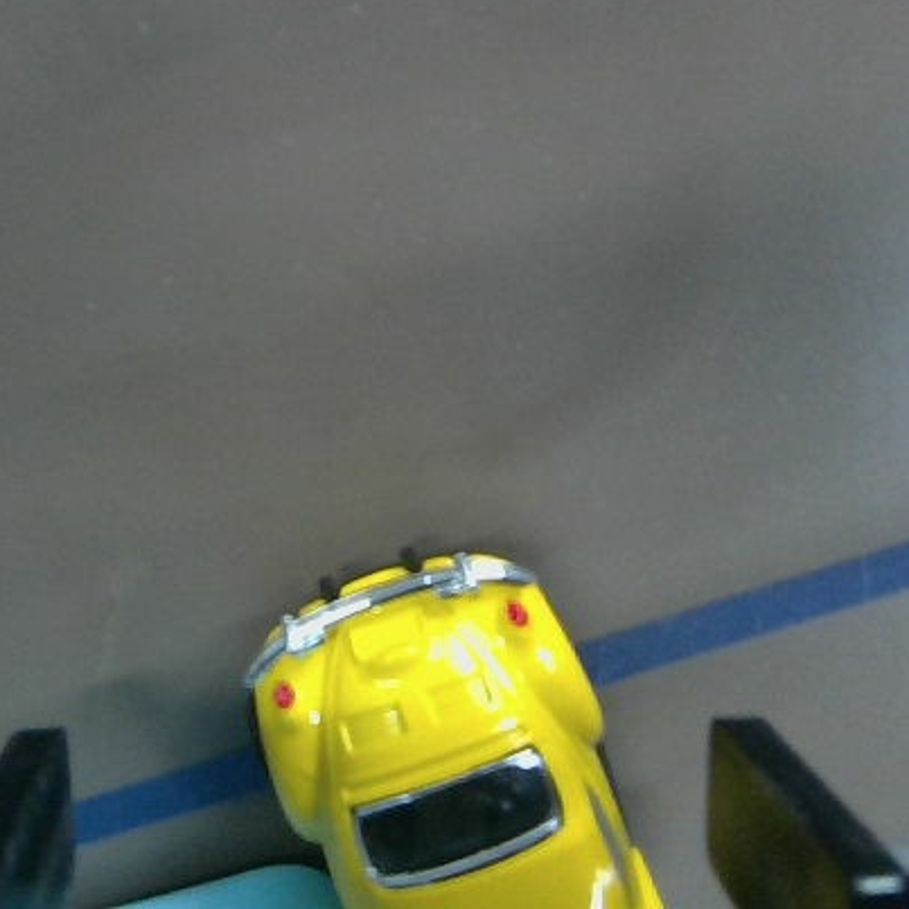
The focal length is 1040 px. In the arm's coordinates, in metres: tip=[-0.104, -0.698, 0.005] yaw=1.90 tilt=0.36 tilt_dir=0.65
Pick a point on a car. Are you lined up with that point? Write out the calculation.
Car: pixel (427, 707)
Where the gripper would land: (384, 752)
Offset right in the picture ~ 0.002 m
Offset up in the picture ~ 0.024 m
Picture right, in the arm's axes = (cos(yaw), sin(yaw)) = (cos(1.90), sin(1.90)) = (-0.323, 0.946)
Picture up, in the arm's axes = (-sin(yaw), cos(yaw)) = (-0.946, -0.323)
Move = offset right * picture right + offset up * picture up = 0.002 * (-0.323, 0.946) + 0.024 * (-0.946, -0.323) = (-0.023, -0.006) m
New position = tip + move = (-0.104, -0.698) + (-0.023, -0.006) = (-0.127, -0.704) m
Distance to move = sqrt((-0.023)**2 + (-0.006)**2) = 0.024 m
Lined up (within 0.02 m)? 0.024 >= 0.02, so no
